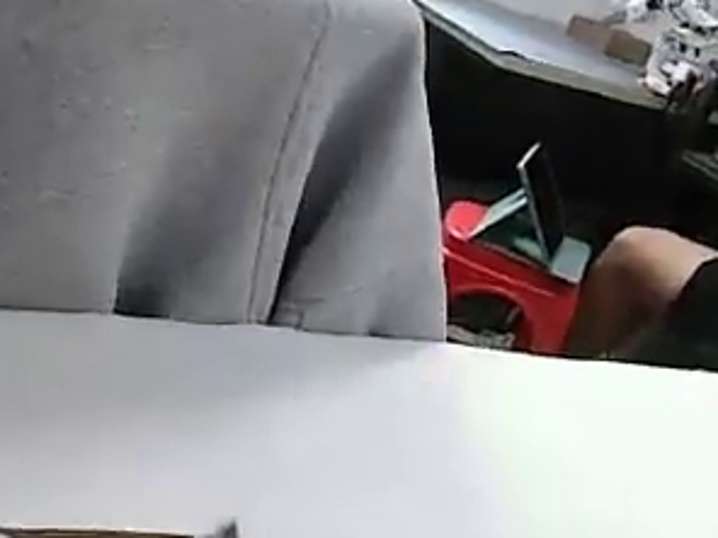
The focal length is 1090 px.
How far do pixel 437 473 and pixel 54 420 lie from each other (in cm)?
16.3

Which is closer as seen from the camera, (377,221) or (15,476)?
(15,476)

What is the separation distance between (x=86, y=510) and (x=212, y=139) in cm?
21.5

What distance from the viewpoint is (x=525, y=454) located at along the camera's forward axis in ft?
1.654

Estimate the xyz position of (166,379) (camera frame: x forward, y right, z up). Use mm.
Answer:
(482, -86, -49)

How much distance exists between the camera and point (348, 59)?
0.552m

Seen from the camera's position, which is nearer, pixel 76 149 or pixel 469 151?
pixel 76 149

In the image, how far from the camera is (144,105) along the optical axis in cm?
51.7

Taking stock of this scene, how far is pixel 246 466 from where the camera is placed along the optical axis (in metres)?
0.438

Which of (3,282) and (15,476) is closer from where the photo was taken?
(15,476)

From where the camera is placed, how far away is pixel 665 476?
1.702 ft

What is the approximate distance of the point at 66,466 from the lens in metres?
0.410

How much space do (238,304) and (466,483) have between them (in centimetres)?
16.9

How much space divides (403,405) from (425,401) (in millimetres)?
15

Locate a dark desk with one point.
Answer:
[525,44]

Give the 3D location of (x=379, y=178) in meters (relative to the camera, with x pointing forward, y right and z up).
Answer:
(0.596, 0.011, 0.049)

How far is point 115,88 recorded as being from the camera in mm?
507

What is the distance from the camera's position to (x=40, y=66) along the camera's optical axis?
49.0cm
